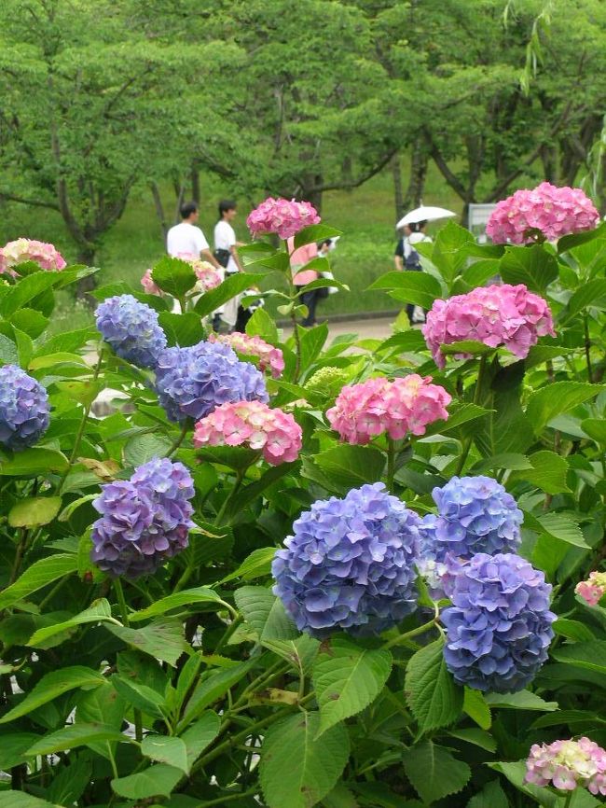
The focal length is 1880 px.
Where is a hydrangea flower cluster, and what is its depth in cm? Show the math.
Location: (351, 564)
Opposite edges: (296, 624), (403, 503)
Apparent size = sqrt((403 - 296)**2 + (624 - 503)**2) = 162 px
Real size ~ 22.3 cm
Depth = focal length * real size / apparent size = 1880 * 22.3 / 162 = 258.8 cm
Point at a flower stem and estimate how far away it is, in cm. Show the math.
Location: (83, 423)
Opposite edges: (59, 490), (102, 346)
Apparent size = sqrt((102 - 59)**2 + (490 - 346)**2) = 150 px
Real size ~ 26.0 cm
Depth = focal length * real size / apparent size = 1880 * 26.0 / 150 = 325.9 cm
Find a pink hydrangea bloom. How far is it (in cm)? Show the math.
Location: (488, 320)
Opposite edges: (422, 327), (550, 313)
Apparent size = sqrt((550 - 422)**2 + (327 - 313)**2) = 129 px
Real size ~ 22.2 cm
Depth = focal length * real size / apparent size = 1880 * 22.2 / 129 = 323.5 cm
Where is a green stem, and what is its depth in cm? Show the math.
Location: (125, 620)
Opposite edges: (117, 578), (140, 742)
Apparent size = sqrt((140 - 117)**2 + (742 - 578)**2) = 166 px
Real size ~ 25.9 cm
Depth = focal length * real size / apparent size = 1880 * 25.9 / 166 = 293.3 cm
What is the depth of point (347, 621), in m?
2.601
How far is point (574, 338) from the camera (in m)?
4.093
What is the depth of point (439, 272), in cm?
381.0
